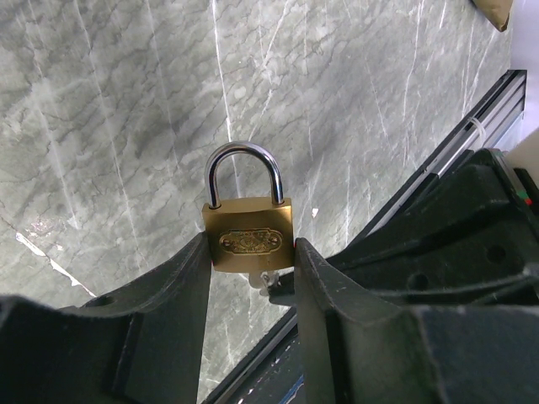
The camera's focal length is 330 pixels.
**Question:** With the gripper camera view in mind, would the small brass padlock be narrower than 2 cm? Write 1 for yes and 0 for no.
**Answer:** 0

**Question:** Relative to the photo, should the small brass padlock be pushed down or up so it arrives at the steel shackle?
**Answer:** up

